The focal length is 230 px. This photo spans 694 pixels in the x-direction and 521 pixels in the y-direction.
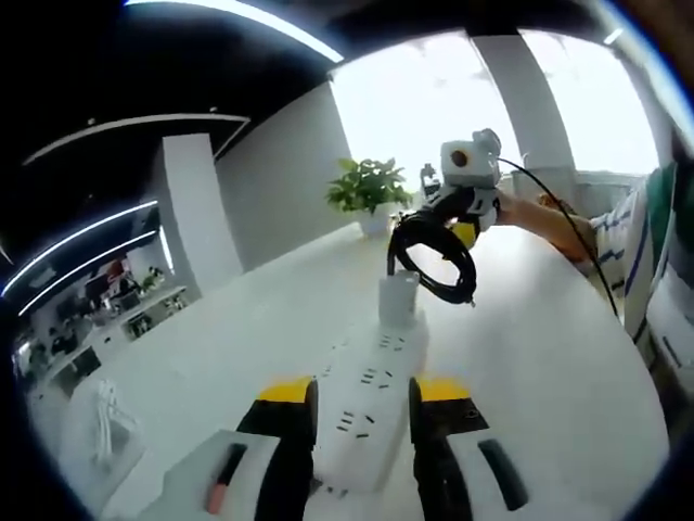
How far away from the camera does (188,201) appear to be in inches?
79.12

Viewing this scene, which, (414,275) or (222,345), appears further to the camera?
(222,345)

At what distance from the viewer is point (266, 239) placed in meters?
2.93

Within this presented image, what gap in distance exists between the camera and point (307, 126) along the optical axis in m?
2.17

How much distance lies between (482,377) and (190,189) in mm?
2951

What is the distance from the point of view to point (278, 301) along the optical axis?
49.0 centimetres

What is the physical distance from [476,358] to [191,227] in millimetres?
2796

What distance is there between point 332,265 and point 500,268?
0.45m

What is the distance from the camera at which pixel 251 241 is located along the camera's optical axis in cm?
304.3

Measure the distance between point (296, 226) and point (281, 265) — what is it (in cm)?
190.3

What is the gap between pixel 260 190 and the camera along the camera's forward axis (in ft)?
8.80

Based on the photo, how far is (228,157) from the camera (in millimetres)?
2710

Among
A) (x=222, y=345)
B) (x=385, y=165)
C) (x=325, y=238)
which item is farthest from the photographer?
(x=325, y=238)

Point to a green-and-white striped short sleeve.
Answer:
[632, 234]

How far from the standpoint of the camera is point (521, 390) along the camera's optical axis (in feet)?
0.42

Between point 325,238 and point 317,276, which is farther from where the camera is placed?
point 325,238

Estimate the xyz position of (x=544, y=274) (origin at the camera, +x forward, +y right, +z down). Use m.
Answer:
(0.265, 0.294, 0.005)

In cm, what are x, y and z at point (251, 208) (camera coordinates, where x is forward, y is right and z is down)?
(284.4, -145.7, -86.0)
